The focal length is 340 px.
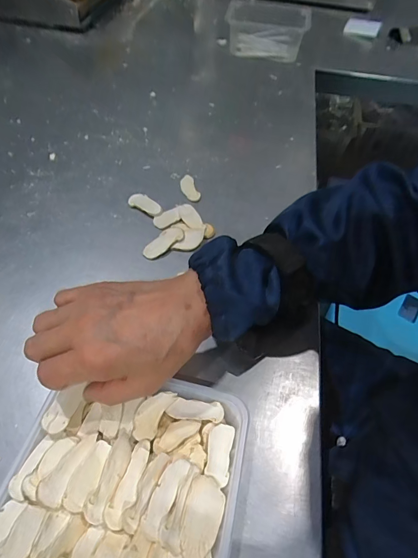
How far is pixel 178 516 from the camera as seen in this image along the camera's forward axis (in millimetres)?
227

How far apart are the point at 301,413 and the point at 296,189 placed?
1.029ft

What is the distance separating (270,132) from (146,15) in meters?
0.549

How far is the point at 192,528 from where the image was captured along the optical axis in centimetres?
22.4

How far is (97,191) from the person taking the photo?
451mm

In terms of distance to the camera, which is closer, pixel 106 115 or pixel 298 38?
pixel 106 115

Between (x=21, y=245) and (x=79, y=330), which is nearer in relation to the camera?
(x=79, y=330)

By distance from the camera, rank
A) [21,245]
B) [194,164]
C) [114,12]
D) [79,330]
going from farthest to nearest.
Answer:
[114,12] > [194,164] > [21,245] > [79,330]

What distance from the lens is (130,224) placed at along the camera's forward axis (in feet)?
1.377

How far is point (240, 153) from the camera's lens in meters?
0.511

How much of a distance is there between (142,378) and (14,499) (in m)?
0.115

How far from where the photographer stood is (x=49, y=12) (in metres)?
0.708

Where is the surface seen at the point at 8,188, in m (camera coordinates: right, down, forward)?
(-0.261, -0.118, 0.442)

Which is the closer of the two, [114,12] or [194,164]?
[194,164]

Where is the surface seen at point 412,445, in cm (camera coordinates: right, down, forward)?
(14.1, 11.5, 23.5)

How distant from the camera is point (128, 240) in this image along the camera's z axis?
404 mm

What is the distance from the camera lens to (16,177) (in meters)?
0.455

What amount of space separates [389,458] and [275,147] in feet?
1.446

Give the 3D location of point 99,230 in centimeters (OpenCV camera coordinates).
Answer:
(-13.2, -5.9, 41.0)

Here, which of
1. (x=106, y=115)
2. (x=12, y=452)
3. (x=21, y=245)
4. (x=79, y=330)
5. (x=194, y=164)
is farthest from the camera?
(x=106, y=115)

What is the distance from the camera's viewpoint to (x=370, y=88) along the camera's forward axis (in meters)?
0.821

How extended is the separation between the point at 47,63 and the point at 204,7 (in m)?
0.467

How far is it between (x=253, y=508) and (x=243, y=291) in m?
0.166
